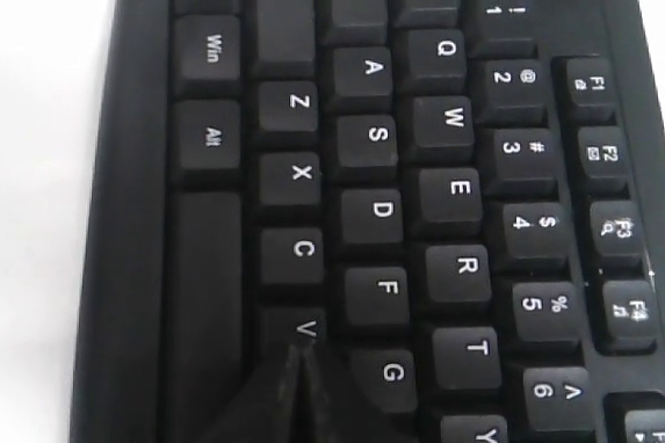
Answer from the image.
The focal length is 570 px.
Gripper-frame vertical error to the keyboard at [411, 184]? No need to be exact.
Up: 4 cm.
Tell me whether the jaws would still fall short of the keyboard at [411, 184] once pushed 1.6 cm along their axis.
Yes.
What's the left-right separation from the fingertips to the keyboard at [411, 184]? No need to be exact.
Right: 3 cm.
